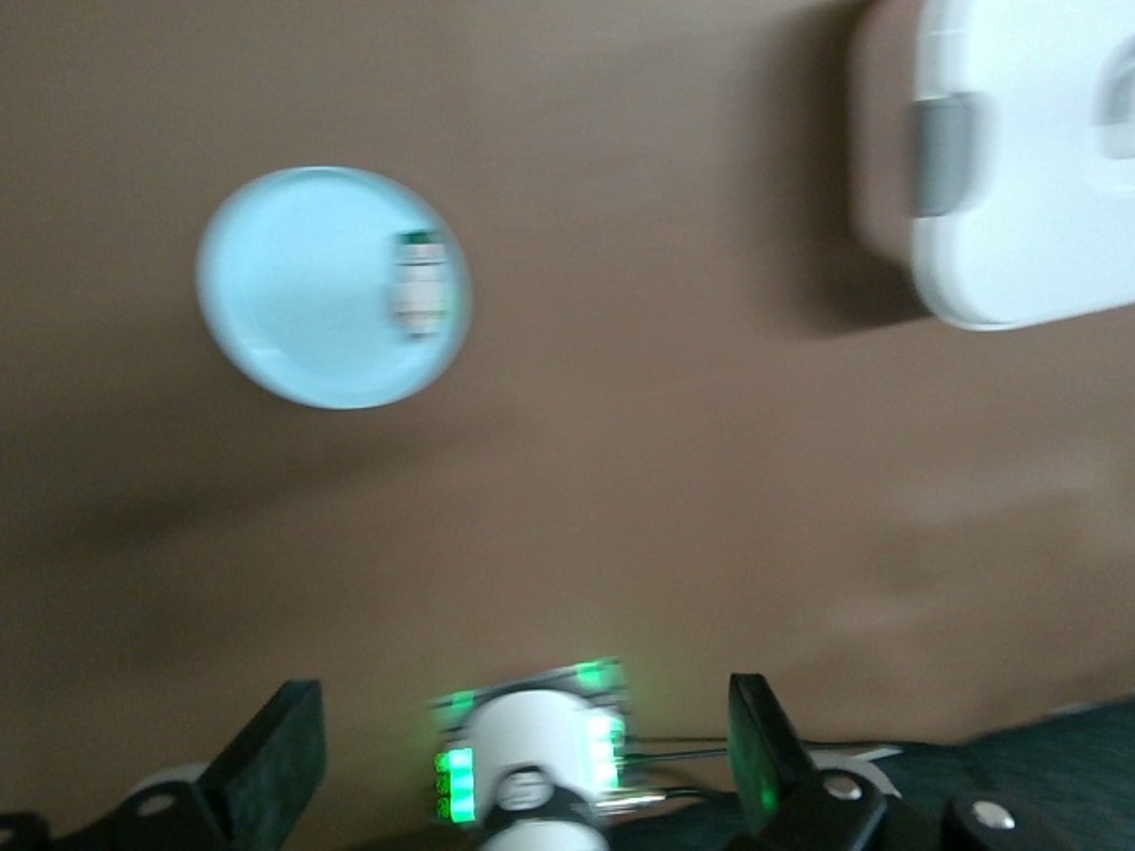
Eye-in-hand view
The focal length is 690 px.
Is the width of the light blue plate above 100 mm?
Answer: yes
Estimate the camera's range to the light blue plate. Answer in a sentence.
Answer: The light blue plate appears at a camera distance of 522 mm.
